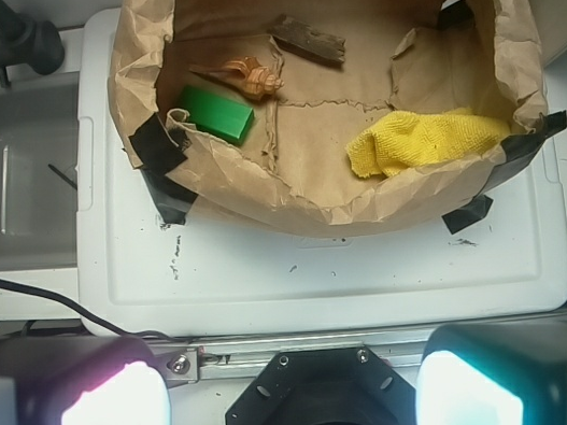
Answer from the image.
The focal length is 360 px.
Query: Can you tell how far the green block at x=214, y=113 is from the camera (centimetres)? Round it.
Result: The distance between the lens and the green block at x=214, y=113 is 29 centimetres.
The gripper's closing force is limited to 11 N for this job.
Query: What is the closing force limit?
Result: The closing force is limited to 11 N.
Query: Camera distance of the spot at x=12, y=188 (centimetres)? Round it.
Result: In camera coordinates, the spot at x=12, y=188 has a depth of 38 centimetres.
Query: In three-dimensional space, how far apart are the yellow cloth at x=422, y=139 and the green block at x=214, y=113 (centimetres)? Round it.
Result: In the real scene, the yellow cloth at x=422, y=139 and the green block at x=214, y=113 are separated by 16 centimetres, point to point.
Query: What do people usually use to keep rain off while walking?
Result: An umbrella
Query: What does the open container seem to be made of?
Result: Brown paper
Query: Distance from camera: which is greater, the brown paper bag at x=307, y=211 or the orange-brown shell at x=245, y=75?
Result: Of the brown paper bag at x=307, y=211 and the orange-brown shell at x=245, y=75, the camera is farther from the orange-brown shell.
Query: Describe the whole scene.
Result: An open brown paper container, held with black tape, sits on a white plastic surface. Inside are a spiral shell, a green block, a piece of wood-like material and a yellow cloth. Parts of a gripper and two bright glowing areas show along the bottom edge, and a grey basin is at the left.
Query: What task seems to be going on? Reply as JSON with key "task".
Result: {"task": "picking up or placing small objects in an open container"}
